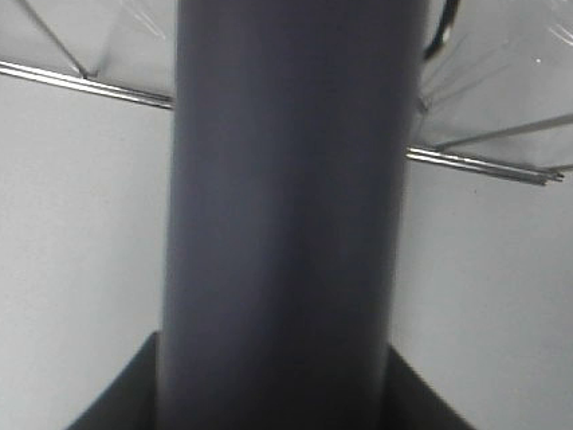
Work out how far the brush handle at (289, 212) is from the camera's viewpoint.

Approx. 82 mm.

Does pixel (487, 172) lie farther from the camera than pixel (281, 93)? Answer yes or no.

Yes.

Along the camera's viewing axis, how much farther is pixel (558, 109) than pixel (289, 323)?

Approx. 134 mm.

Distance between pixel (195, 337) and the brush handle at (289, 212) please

Approx. 21 mm.

